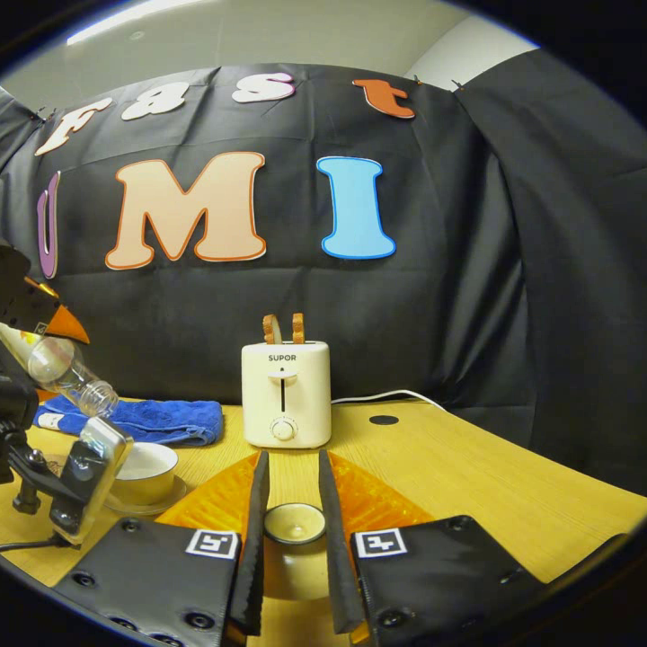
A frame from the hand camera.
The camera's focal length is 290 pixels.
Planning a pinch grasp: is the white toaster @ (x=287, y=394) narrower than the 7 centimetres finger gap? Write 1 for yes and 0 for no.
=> 0
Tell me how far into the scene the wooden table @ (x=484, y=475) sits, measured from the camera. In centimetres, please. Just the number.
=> 24.6
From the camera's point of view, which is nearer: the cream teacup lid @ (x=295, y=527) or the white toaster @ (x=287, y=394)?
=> cream teacup lid
